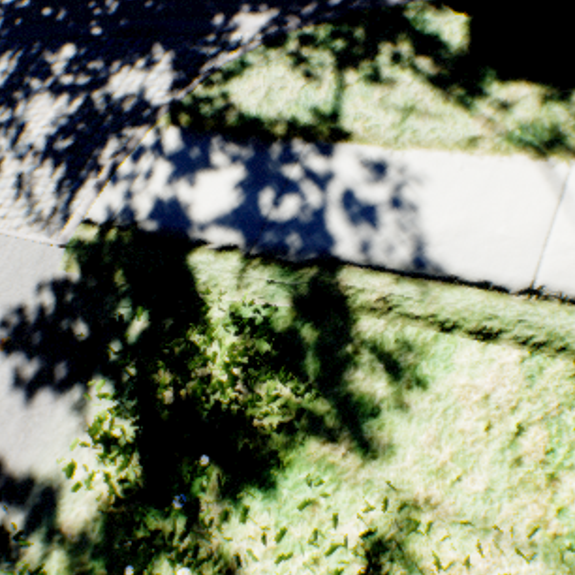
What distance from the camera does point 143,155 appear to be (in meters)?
6.25

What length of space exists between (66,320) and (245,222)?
188cm

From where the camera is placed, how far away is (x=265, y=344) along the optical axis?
4521 mm

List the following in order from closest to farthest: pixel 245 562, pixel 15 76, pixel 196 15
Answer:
pixel 245 562 < pixel 196 15 < pixel 15 76

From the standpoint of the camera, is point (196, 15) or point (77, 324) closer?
point (77, 324)

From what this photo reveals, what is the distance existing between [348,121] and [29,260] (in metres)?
3.51

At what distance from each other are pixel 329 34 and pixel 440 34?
1201 mm

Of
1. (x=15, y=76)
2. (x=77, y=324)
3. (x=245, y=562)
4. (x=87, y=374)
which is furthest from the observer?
(x=15, y=76)

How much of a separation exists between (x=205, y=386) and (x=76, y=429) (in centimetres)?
120

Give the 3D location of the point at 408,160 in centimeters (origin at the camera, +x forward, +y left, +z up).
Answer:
(485, -98, 102)

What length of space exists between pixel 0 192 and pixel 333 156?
4.18m

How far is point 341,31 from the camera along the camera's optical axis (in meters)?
6.13

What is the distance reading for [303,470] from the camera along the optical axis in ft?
12.7

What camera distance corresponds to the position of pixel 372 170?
494 cm

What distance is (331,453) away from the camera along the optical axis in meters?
3.87

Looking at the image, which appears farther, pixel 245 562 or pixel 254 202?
pixel 254 202

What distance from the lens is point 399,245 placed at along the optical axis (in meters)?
4.44

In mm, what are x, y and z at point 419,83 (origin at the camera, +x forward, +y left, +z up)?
(5279, -1168, 1791)

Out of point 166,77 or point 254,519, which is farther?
point 166,77

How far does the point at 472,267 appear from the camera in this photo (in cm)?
410

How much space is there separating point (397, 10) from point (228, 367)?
13.0ft

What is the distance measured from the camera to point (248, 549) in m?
3.70

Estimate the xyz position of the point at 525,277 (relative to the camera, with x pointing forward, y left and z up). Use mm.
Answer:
(3924, -1559, 66)
